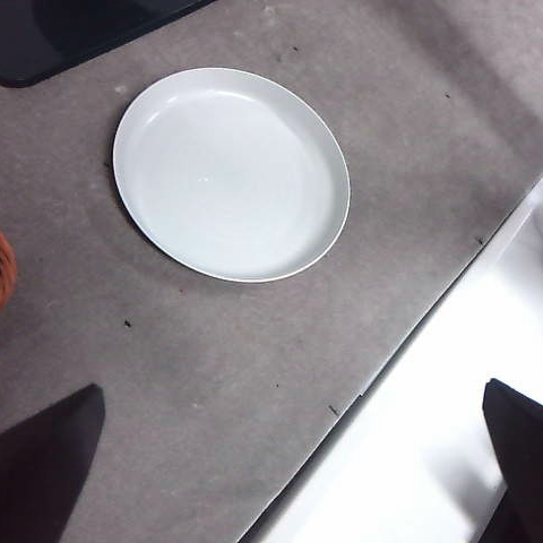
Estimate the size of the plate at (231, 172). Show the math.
Physical span ≈ 18.6 cm
Edge pixels: (122, 120), (341, 229)
Span in the image = √((341 − 122)² + (229 − 120)²) = 245 px
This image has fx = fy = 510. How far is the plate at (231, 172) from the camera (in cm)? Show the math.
Distance from the camera = focal length × physical span ÷ span in the image = 510 × 18.6 ÷ 245 = 38.7 cm
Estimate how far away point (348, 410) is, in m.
0.385
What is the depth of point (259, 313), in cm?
38.6
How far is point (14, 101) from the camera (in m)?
0.377
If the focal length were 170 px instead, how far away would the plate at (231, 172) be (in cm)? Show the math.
Distance from the camera = focal length × physical span ÷ span in the image = 170 × 18.6 ÷ 245 = 12.9 cm
